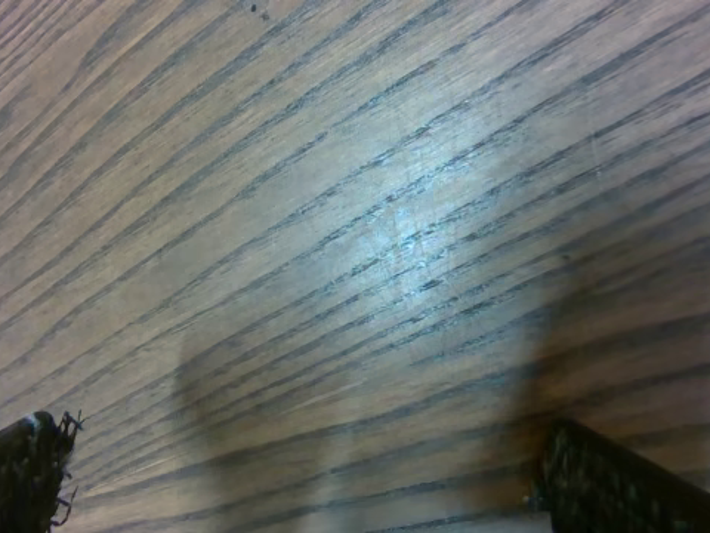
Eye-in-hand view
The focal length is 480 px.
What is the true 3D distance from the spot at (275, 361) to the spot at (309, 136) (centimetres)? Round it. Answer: approx. 6 cm
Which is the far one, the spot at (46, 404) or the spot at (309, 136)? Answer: the spot at (46, 404)
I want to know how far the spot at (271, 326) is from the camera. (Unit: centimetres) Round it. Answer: approx. 12 cm
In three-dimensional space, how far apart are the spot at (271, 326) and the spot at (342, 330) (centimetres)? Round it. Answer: approx. 2 cm
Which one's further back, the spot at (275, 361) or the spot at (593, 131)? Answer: the spot at (275, 361)
